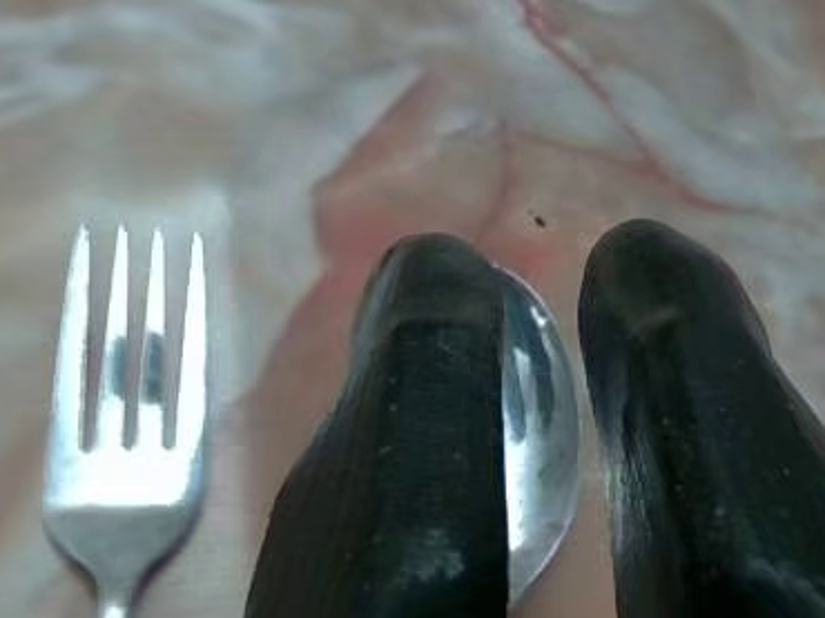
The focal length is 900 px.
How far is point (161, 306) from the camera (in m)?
0.16
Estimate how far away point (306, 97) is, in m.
0.21
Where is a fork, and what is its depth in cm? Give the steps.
Pixel: (123, 409)
Opposite edges: (46, 491), (199, 503)
Size in pixels = √((199 - 46)² + (503 - 491)²) = 153 px
True size ≈ 2.3 cm
Distance = focal length · true size / size in pixels = 900 · 2.3 / 153 = 13.5 cm
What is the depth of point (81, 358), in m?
0.15
